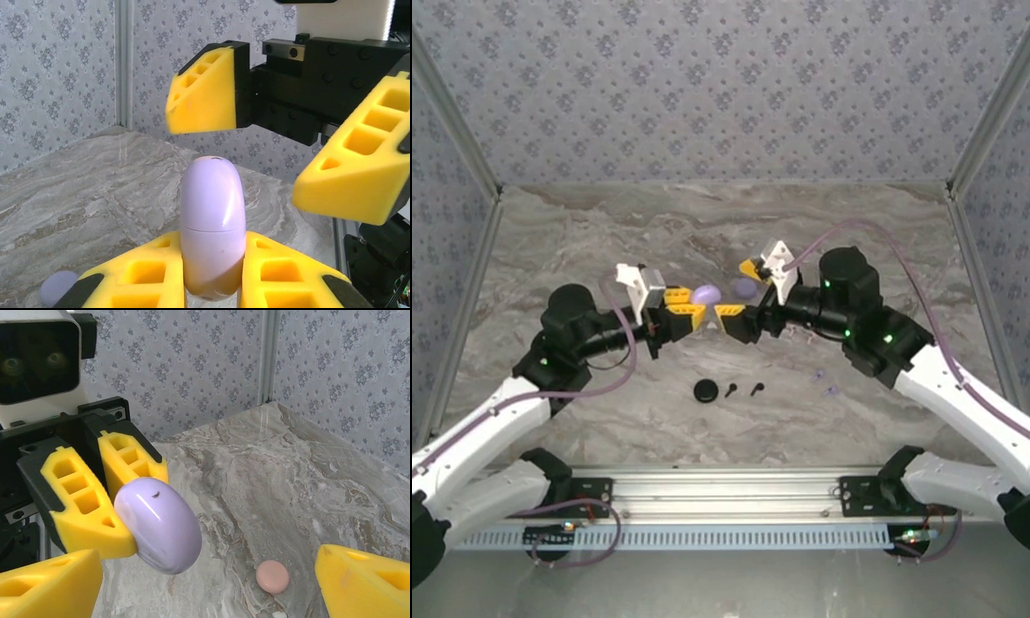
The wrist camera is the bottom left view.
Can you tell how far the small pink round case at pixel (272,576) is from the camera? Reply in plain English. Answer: Looking through the camera, the small pink round case at pixel (272,576) is about 0.378 meters away.
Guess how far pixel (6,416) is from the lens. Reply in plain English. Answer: The camera sees pixel (6,416) at a depth of 0.138 meters.
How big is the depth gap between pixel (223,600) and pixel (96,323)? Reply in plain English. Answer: In this image, pixel (223,600) is behind pixel (96,323) by roughly 0.242 meters.
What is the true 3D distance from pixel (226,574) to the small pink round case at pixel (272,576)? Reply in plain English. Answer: The Euclidean distance from pixel (226,574) to the small pink round case at pixel (272,576) measures 0.075 meters.
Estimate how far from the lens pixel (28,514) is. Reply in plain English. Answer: Pixel (28,514) lies at roughly 0.162 meters from the camera.
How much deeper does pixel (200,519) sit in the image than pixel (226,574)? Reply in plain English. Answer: In this image, pixel (200,519) is behind pixel (226,574) by roughly 0.088 meters.
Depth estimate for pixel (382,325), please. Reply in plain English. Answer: The estimated depth of pixel (382,325) from the camera is 0.503 meters.
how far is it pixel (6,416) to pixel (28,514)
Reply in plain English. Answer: The distance separating pixel (6,416) and pixel (28,514) is roughly 0.064 meters.
